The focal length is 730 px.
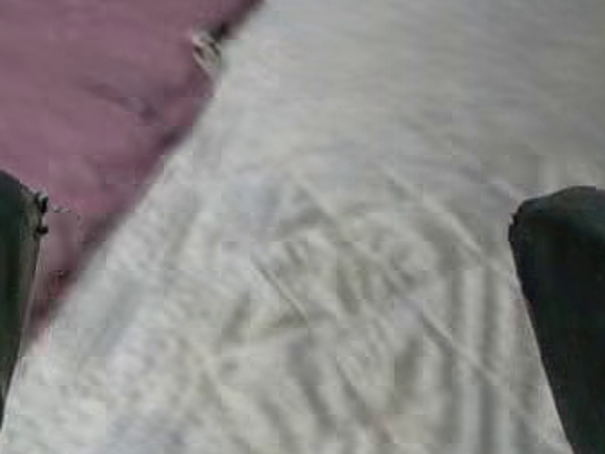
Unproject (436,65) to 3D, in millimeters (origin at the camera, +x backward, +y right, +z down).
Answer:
(-912, 164, -199)

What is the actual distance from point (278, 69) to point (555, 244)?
2.555ft

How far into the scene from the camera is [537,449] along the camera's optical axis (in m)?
0.526

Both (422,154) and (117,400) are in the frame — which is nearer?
(117,400)

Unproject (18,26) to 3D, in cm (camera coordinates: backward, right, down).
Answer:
(-79.7, -32.6, -23.1)

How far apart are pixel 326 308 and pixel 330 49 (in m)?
0.427

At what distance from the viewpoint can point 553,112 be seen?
869 millimetres

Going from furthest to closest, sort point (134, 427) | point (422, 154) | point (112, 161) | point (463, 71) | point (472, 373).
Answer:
point (463, 71) > point (422, 154) > point (112, 161) > point (472, 373) > point (134, 427)

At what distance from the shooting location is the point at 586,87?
928 millimetres

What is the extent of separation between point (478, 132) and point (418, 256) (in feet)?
0.753

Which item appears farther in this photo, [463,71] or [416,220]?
[463,71]

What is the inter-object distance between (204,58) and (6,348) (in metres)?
0.751

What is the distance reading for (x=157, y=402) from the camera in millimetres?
497

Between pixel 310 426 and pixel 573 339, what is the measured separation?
0.430 metres

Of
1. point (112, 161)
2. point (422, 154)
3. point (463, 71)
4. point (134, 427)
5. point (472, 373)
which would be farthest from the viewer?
point (463, 71)

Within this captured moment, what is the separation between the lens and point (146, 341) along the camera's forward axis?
532 millimetres

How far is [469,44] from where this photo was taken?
0.970m

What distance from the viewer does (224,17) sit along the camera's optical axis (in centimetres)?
88.4

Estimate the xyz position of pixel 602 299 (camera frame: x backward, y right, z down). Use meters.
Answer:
(-0.085, 0.033, 0.008)

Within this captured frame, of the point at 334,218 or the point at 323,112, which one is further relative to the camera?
the point at 323,112

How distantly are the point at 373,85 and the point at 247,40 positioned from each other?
0.550ft

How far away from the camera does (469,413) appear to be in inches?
21.14

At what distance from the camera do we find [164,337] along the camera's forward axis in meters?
0.537
